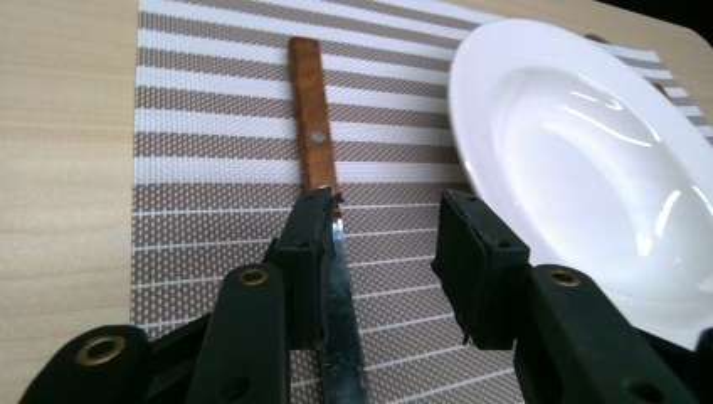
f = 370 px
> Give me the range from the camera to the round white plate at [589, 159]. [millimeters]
I'd estimate 226 millimeters.
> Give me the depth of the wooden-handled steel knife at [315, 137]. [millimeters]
It's about 155 millimeters away.
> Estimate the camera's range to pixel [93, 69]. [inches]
Depth: 5.7 inches.
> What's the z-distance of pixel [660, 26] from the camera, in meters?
Pixel [660, 26] sits about 0.422 meters away.
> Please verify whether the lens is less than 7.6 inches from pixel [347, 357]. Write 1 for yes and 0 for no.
1
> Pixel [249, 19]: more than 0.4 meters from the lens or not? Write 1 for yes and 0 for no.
0
